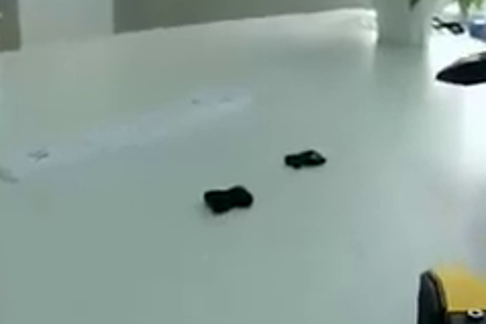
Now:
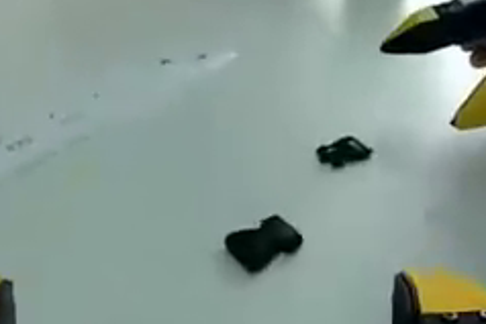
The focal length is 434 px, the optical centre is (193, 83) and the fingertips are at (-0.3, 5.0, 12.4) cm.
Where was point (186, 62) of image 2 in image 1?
[215, 102]
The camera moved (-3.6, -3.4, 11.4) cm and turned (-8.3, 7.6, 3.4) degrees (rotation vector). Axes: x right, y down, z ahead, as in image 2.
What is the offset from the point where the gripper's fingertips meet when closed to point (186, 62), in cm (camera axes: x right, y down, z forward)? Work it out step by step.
Match in image 1: (215, 102)
Lens distortion: small
Without the rotation = (215, 102) rotated by (8.3, -7.6, -3.4) degrees = (156, 39)
Disparity in x = 156 - 186 = -30 px
Pixels from centre = 156 - 193 = -37 px
Depth = (focal length * move right - pixels from centre * move ahead) / disparity = (434 * (-3.6) - (-37) * 11.4) / (-30) = (-1562.4 - (-421.8)) / (-30) = -1140.6 / (-30) = 38.0 cm
Right of the camera = (x - centre x) * depth / focal length = (186 - 193) * 38.0 / 434 = -0.6 cm
Down from the camera = (y - centre y) * depth / focal length = (62 - 83) * 38.0 / 434 = -1.8 cm
Offset = (right, down, depth) - fingertips = (-0.6, -1.8, 38.0) - (-0.3, 5.0, 12.4) = (-0.3, -6.8, 25.6) cm
Would closing now pinch that exact spot? no
